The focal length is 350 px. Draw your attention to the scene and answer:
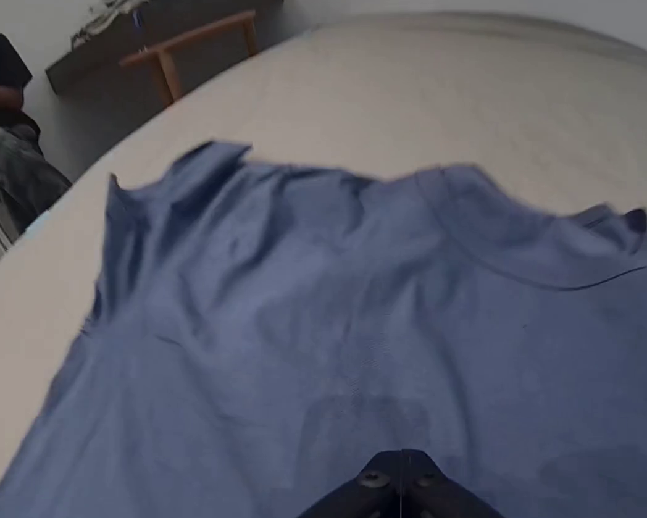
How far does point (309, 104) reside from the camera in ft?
1.496

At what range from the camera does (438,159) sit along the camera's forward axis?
0.299 meters

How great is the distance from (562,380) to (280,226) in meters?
0.215

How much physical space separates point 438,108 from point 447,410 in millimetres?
355

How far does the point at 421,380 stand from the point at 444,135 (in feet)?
0.862

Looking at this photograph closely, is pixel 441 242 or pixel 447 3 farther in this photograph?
pixel 447 3

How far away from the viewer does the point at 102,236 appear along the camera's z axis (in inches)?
13.77

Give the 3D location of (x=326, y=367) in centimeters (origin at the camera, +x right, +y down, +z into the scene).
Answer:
(0.0, 5.7, 17.9)

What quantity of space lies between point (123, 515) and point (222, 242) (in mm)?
202

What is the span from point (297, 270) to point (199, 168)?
0.585 ft

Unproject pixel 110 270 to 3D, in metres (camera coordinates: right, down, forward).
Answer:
(-0.181, 0.004, 0.267)

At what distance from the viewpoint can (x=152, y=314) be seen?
236 millimetres

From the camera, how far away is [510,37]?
26.54 inches

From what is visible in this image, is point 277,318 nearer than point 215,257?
Yes

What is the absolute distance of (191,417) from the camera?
0.578 ft

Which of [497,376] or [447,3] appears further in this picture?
[447,3]

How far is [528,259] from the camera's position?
0.650ft

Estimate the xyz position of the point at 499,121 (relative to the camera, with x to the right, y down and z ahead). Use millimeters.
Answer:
(188, -161, 341)

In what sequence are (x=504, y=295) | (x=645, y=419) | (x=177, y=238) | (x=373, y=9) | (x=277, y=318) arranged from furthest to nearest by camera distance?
1. (x=373, y=9)
2. (x=177, y=238)
3. (x=277, y=318)
4. (x=504, y=295)
5. (x=645, y=419)

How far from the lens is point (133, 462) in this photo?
0.537ft

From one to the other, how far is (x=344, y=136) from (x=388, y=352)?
260 millimetres

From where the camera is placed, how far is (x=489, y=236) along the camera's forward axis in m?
0.215

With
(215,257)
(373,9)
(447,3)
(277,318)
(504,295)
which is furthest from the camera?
(373,9)
